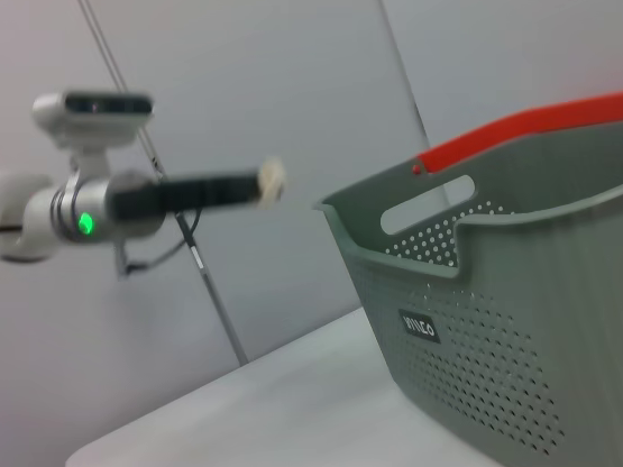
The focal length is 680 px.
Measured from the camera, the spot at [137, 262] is 86.4 centimetres away.
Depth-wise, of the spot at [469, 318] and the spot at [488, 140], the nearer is the spot at [469, 318].
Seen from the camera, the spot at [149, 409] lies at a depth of 88.9 centimetres.
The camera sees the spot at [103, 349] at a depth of 86.7 centimetres.
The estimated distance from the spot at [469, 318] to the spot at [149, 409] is 58.4 centimetres.
